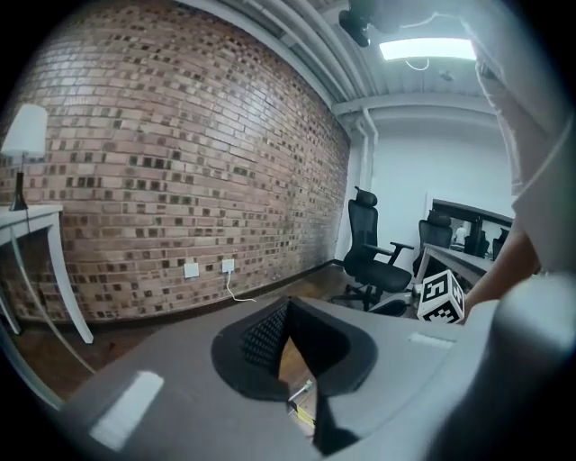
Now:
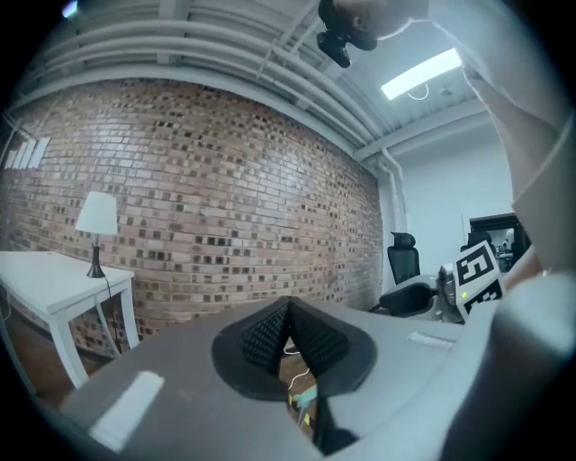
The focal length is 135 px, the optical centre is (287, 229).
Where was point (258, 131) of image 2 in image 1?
[228, 52]
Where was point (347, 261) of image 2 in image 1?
[306, 211]
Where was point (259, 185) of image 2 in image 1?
[216, 104]
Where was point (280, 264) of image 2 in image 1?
[229, 198]
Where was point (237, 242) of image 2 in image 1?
[178, 166]
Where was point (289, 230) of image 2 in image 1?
[244, 162]
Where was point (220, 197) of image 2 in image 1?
[166, 112]
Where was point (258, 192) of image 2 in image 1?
[213, 112]
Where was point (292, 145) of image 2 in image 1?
[264, 74]
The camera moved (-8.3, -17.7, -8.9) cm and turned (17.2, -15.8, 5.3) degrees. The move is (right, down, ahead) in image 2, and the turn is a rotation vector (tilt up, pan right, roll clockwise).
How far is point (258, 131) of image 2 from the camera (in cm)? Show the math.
Match in image 1: (228, 52)
Lens distortion: too large to triangulate
Depth ~ 104.0 cm
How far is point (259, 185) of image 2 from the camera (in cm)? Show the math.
Match in image 1: (216, 104)
Lens distortion: too large to triangulate
Depth ~ 100.1 cm
